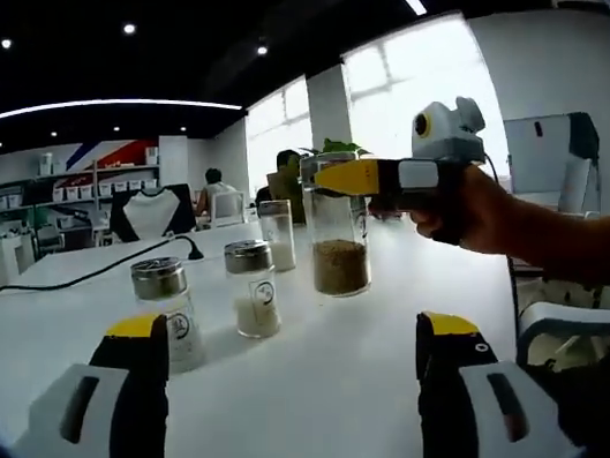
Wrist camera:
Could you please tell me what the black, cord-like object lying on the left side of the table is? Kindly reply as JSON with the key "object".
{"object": "cable"}
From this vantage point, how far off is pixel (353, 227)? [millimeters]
I'd estimate 191 mm.
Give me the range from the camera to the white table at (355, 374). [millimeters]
It's 149 mm away.
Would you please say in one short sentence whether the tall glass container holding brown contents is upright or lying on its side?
The tall glass container is standing upright.
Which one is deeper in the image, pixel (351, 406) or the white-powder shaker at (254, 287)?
The white-powder shaker at (254, 287), by depth.
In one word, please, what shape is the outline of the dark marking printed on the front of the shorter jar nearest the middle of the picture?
Circle
